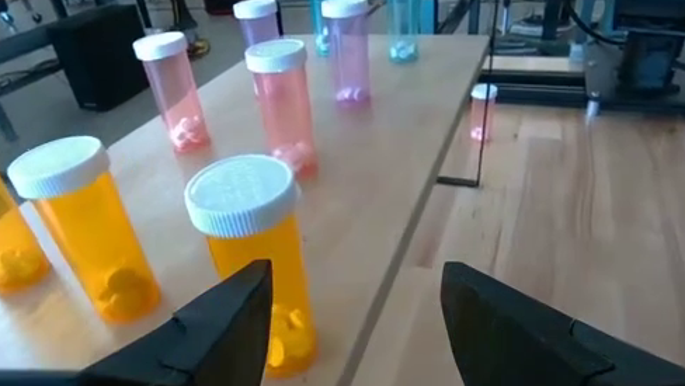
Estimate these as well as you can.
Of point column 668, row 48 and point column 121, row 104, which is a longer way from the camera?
Point column 121, row 104
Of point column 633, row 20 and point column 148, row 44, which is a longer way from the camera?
Point column 633, row 20
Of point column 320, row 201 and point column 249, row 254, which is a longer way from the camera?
Point column 320, row 201
